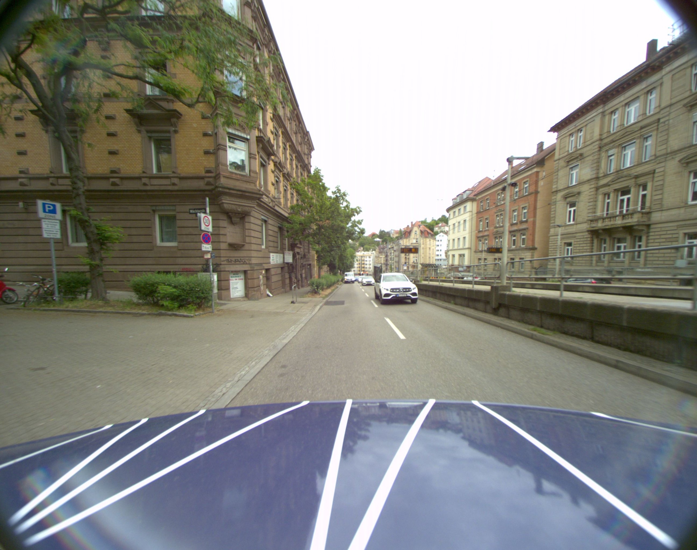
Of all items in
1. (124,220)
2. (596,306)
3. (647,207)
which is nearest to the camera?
(596,306)

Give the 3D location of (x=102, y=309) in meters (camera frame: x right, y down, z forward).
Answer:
(-8.71, 1.11, 8.61)

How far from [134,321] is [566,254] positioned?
36.0m

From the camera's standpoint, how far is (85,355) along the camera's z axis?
4812 millimetres

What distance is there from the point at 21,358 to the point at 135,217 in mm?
9763

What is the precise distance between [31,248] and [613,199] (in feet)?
134

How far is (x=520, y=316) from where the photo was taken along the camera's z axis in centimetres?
649

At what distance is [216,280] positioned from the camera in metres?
12.0

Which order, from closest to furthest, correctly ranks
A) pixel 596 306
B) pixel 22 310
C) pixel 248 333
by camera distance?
1. pixel 596 306
2. pixel 248 333
3. pixel 22 310

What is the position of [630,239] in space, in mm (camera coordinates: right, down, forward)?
(23445, -3231, 20466)

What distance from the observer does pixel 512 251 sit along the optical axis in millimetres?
35188

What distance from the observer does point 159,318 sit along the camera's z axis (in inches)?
313

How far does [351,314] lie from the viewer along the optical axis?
10425 millimetres

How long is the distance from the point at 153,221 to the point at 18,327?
7.14 meters

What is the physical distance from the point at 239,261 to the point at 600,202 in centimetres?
3155

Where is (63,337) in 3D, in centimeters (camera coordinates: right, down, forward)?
(-685, 142, 585)

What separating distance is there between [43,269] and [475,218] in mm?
54708

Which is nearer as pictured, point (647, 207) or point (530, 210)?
point (647, 207)

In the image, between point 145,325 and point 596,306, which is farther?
point 145,325

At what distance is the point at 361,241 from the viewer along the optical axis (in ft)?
62.5

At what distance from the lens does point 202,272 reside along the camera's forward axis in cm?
1202

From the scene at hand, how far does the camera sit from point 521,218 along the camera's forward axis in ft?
110

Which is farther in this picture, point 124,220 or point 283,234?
point 283,234
